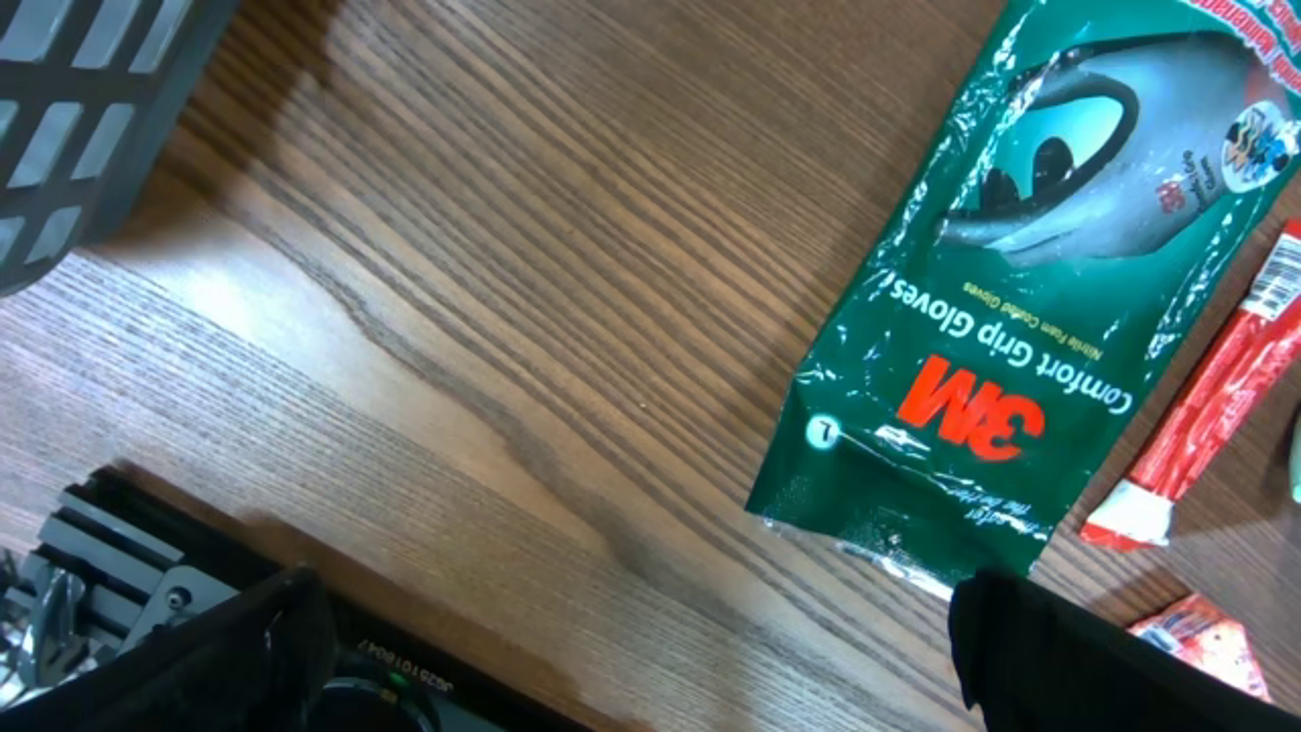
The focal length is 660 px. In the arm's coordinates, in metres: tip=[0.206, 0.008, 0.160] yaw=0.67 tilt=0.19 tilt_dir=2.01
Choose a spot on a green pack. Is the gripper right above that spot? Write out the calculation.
Green pack: at (1108, 165)
Going straight down, the gripper lands at: (631, 335)
Gap right in the picture: about 0.172 m
Gap up in the picture: about 0.067 m
Picture right, in the arm's axes = (cos(yaw), sin(yaw)) = (cos(0.67), sin(0.67)) = (0.784, 0.621)
Picture up, in the arm's axes = (-sin(yaw), cos(yaw)) = (-0.621, 0.784)
Move = gap right * picture right + gap up * picture up = 0.172 * (0.784, 0.621) + 0.067 * (-0.621, 0.784) = (0.093, 0.159) m
Goal = tip + move = (0.206, 0.008) + (0.093, 0.159) = (0.299, 0.167) m
Length of the move = sqrt(0.093^2 + 0.159^2) = 0.184 m
Lined up (within 0.02 m)? 0.184 >= 0.02, so no
